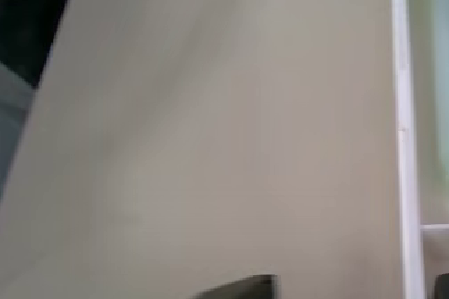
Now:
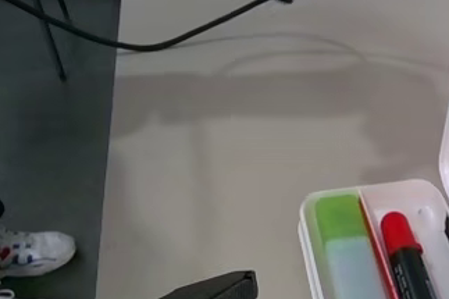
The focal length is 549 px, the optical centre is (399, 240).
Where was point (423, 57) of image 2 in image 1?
out of view
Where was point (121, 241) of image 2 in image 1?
out of view
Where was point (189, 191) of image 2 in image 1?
out of view
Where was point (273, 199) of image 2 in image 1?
out of view
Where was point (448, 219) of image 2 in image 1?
out of view
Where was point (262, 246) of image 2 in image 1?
out of view
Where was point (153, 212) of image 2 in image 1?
out of view
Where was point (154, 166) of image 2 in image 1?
out of view
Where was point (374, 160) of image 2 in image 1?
out of view
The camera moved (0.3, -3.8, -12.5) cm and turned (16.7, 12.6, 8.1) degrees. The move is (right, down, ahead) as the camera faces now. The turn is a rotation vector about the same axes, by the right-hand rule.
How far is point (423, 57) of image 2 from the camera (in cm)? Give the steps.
Same point in image 1: out of view, so can't triangulate
Estimated depth ~ 49.2 cm
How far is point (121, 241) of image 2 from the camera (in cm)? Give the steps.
Same point in image 1: out of view, so can't triangulate
Estimated depth ~ 31.6 cm
